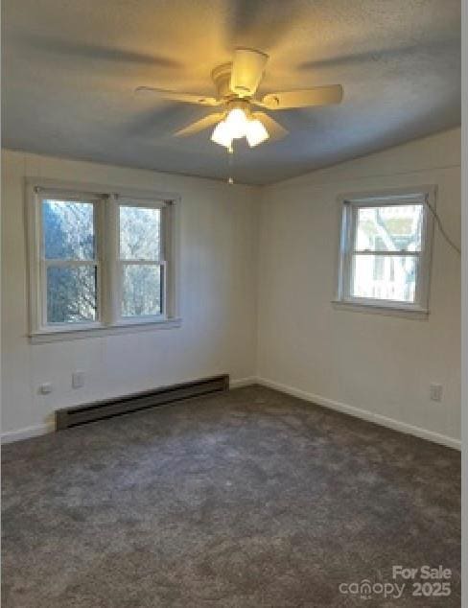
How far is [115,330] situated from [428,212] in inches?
110

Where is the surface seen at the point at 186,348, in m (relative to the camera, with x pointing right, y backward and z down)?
(-0.47, -4.67, 0.45)

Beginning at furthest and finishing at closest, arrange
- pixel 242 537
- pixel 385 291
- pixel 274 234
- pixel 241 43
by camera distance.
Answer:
pixel 274 234 → pixel 385 291 → pixel 242 537 → pixel 241 43

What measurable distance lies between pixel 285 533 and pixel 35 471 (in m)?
1.72

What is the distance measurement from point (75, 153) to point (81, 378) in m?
1.83

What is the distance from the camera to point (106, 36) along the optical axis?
1986 mm

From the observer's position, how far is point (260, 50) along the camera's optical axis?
7.03 ft

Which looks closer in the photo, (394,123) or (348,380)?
(394,123)

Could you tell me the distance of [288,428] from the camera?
396 cm

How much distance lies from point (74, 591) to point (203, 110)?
104 inches

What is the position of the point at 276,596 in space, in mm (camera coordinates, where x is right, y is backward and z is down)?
(187, -2043, 1281)

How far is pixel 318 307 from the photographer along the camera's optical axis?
457 cm

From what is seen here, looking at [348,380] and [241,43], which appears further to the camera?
[348,380]

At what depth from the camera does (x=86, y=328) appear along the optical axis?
3951mm

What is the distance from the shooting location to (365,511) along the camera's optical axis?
271 cm

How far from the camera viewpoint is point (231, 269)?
4957 mm

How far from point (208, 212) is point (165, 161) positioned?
0.85 m

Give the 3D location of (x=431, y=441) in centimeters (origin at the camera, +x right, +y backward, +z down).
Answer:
(156, -370, 109)

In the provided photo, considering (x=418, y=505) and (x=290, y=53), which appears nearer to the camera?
(x=290, y=53)

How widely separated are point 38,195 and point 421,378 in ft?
11.0

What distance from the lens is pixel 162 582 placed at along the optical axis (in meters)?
2.11

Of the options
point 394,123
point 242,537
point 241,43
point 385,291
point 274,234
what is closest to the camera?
point 241,43

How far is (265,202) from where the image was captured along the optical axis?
16.6ft
